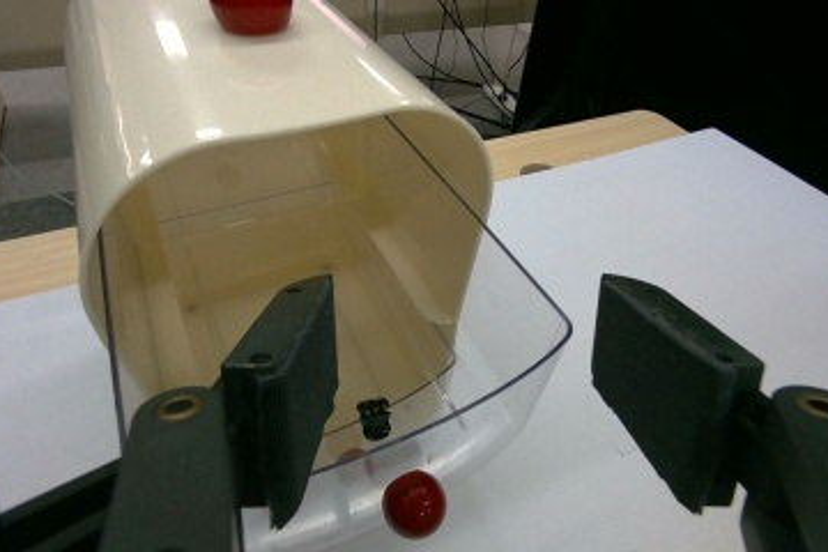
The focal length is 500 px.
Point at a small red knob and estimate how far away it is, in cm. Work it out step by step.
Location: (415, 504)
Edges: (382, 503), (445, 503)
Size in pixels = 445 - 382 = 63 px
Actual size ≈ 1.6 cm
Distance from the camera = focal length * actual size / size in pixels = 500 * 1.6 / 63 = 12.7 cm
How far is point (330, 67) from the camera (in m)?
0.148
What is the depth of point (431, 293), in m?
0.233
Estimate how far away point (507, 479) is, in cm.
28.6
